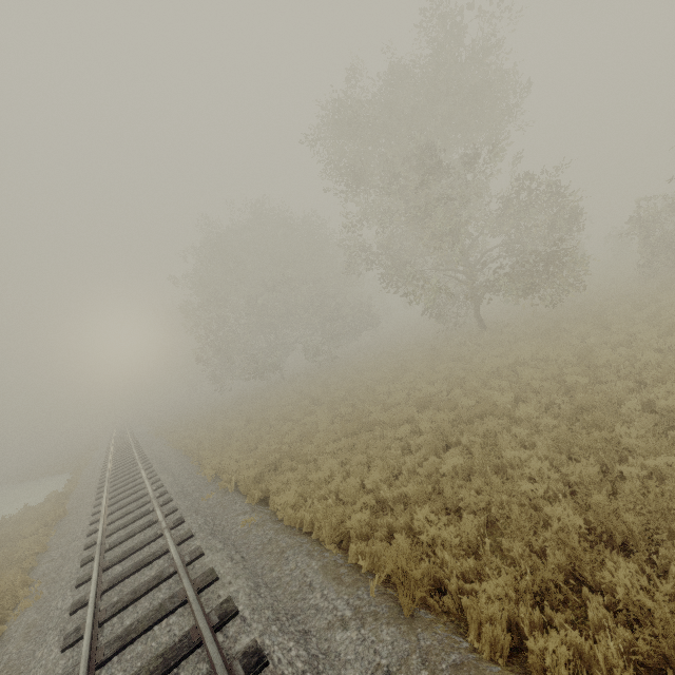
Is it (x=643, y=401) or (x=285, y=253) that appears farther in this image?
(x=285, y=253)

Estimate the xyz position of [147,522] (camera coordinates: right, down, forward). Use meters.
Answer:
(-5.65, 5.50, 10.02)

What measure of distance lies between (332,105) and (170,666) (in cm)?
2172

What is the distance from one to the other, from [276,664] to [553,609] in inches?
138

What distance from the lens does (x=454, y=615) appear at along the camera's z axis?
4605 millimetres

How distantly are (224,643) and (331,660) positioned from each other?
1.69 meters

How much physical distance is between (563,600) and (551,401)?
19.8ft

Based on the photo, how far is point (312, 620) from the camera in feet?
15.5

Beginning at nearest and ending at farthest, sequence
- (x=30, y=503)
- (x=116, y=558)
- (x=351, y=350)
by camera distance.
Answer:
(x=116, y=558) → (x=30, y=503) → (x=351, y=350)

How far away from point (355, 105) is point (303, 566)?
70.4ft

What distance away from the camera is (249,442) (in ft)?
51.8

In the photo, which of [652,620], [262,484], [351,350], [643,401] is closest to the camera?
[652,620]

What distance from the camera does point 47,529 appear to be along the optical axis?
14.2 meters

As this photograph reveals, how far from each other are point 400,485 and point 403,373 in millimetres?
10745

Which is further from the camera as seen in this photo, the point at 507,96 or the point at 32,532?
the point at 507,96

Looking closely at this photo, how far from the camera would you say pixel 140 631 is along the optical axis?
217 inches

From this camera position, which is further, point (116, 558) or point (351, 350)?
point (351, 350)

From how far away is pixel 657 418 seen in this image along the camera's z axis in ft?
22.8

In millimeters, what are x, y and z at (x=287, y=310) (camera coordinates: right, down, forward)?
(-5098, -2737, 34344)

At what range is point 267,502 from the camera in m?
9.80

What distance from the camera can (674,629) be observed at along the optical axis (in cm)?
320
